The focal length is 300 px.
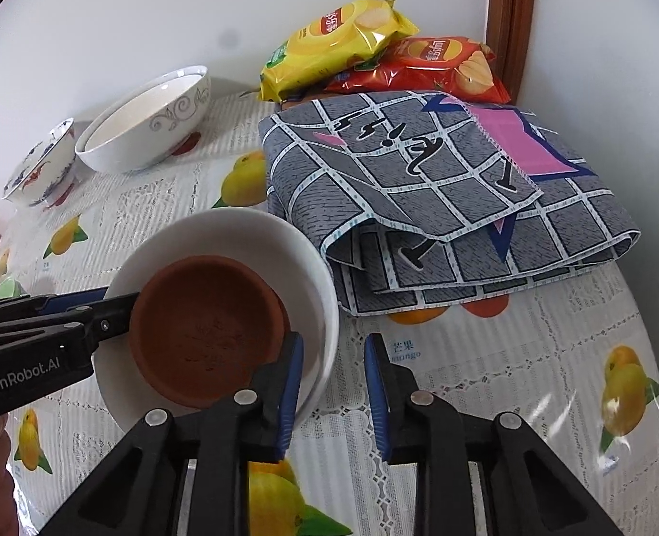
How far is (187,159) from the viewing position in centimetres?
28.1

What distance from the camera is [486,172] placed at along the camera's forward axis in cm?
18.1

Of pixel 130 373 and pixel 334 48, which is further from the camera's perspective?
pixel 334 48

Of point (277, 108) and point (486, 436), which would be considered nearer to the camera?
point (486, 436)

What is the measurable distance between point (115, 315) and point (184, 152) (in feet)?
0.80

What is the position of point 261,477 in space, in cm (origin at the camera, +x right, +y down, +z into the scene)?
(-3.6, 11.0, 12.5)

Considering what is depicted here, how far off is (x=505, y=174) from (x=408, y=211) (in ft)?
0.30

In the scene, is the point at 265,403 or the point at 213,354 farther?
the point at 213,354

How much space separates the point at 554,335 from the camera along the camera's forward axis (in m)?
0.14

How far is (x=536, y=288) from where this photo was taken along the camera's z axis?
160 mm

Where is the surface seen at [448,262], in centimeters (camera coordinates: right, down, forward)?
(6.8, -0.3, 16.0)

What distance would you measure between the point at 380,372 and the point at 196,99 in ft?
1.04

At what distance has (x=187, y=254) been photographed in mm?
146

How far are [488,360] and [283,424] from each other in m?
0.13

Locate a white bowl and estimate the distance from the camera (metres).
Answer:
(251, 238), 0.143 metres

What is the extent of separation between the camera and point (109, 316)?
0.357 feet

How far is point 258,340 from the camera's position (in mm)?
123

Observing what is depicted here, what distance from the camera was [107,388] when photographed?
9.9cm

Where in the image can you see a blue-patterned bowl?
(40,165)

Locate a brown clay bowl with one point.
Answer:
(208, 324)

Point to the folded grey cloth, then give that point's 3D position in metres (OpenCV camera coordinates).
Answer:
[423,190], at (0.059, -0.048, 0.174)
